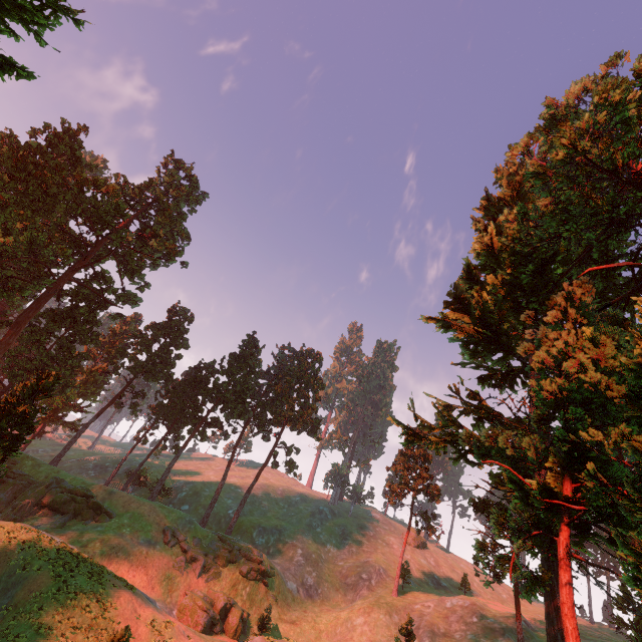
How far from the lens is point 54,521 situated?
34344mm

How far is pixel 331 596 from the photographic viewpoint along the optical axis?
149 ft

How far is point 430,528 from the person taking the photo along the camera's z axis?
4869 centimetres

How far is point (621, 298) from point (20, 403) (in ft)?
151

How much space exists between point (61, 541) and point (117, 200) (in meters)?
36.3

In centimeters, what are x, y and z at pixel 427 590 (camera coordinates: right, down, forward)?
(1742, 4392, 5234)

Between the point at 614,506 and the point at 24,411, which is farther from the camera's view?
the point at 24,411

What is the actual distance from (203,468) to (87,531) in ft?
153

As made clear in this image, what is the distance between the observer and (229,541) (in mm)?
41781

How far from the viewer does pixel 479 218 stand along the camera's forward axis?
45.2 metres

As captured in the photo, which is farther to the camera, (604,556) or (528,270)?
(604,556)

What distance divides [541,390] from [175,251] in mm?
45936

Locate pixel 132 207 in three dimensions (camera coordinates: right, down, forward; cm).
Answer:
(-3021, -1829, 5156)

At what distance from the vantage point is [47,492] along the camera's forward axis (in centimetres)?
3703

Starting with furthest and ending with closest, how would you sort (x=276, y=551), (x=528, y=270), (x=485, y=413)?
(x=276, y=551) → (x=485, y=413) → (x=528, y=270)

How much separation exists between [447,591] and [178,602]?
4678 cm

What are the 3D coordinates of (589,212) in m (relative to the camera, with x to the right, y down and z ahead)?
(20.70, -8.40, 24.77)

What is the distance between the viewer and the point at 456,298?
3391 cm

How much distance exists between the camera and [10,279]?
39.5m

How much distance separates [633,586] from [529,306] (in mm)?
22615

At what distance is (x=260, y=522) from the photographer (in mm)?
57156

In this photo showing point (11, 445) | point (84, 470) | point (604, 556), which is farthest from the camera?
point (604, 556)

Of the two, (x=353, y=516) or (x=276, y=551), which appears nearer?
(x=276, y=551)
